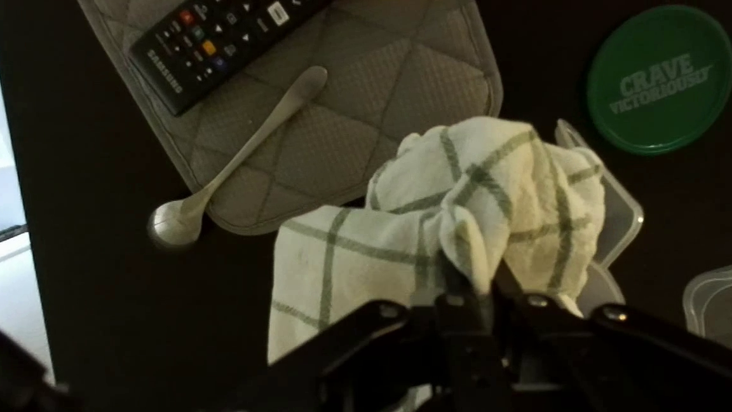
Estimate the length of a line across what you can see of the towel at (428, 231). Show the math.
Real span ≈ 14.0 cm
Opposite edges: (275, 255), (603, 204)
Span in the image = √((603 - 275)² + (255 - 204)²) = 332 px
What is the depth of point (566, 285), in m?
0.170
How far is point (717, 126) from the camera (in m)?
0.292
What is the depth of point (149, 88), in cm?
28.0
